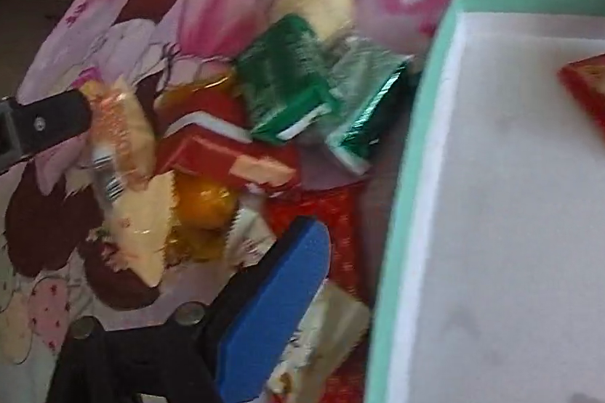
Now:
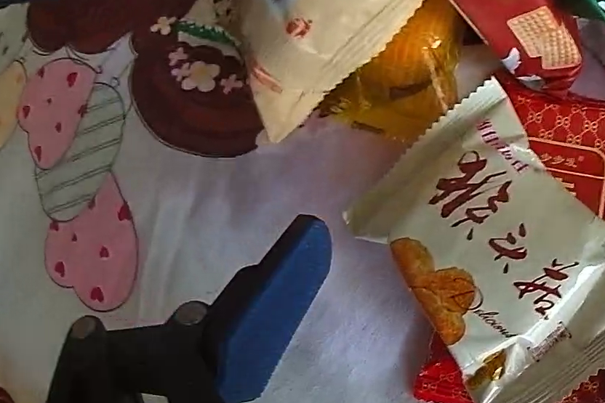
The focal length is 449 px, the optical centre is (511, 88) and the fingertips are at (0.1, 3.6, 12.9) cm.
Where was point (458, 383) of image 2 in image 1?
[279, 399]
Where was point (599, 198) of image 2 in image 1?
[331, 260]
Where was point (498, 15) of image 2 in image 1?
[223, 170]
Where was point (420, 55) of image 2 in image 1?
[214, 204]
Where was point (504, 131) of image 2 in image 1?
[256, 238]
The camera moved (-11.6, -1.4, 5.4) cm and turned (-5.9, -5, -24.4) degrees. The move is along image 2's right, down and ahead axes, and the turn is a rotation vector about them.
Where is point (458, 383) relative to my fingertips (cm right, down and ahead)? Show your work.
Same point in image 1: (279, 399)
Lens distortion: too large to triangulate
Depth by eye ≈ 11.6 cm
Right of the camera ≈ -1.6 cm
Down from the camera ≈ 9.1 cm
From the fingertips = (right, down, depth) − fingertips = (-1.6, 9.1, 11.6) − (0.1, 3.6, 12.9) = (-1.7, 5.5, -1.3) cm
Between the fingers? no
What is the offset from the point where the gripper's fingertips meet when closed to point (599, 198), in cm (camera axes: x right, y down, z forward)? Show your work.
Same point in image 1: (331, 260)
Lens distortion: too large to triangulate
Depth by eye ≈ 14.0 cm
Right of the camera ≈ 2.9 cm
Down from the camera ≈ 3.6 cm
From the fingertips = (right, down, depth) − fingertips = (2.9, 3.6, 14.0) − (0.1, 3.6, 12.9) = (2.8, 0.0, 1.1) cm
Between the fingers? maybe
